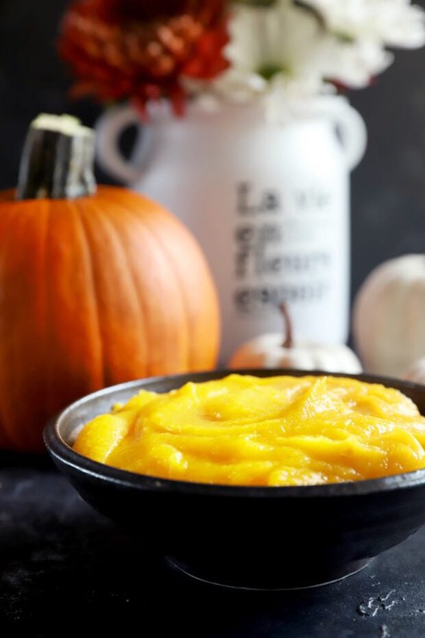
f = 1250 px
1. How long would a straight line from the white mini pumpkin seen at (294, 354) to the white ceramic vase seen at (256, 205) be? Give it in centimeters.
11.4 cm
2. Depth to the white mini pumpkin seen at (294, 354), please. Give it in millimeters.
764 mm
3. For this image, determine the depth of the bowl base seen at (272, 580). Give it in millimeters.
547 mm
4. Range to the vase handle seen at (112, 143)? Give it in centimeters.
85.0 cm
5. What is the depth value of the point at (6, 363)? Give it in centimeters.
69.7 cm
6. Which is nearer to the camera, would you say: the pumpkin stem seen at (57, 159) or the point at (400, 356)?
the pumpkin stem seen at (57, 159)
